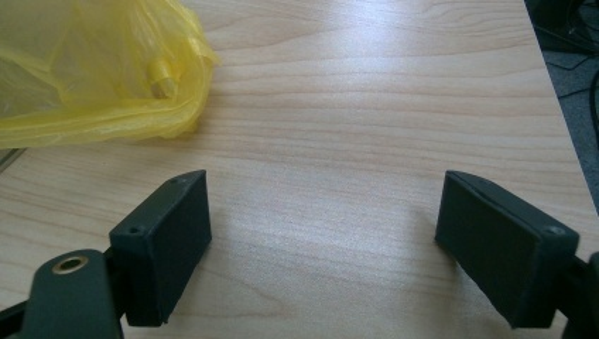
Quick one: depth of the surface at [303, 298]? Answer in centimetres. 9.6
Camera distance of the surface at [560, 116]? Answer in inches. 5.0
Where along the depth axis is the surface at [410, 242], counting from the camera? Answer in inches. 4.1
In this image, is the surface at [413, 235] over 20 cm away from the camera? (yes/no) no
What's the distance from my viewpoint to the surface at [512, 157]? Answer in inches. 4.7
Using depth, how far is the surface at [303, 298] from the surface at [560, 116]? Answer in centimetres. 12.9
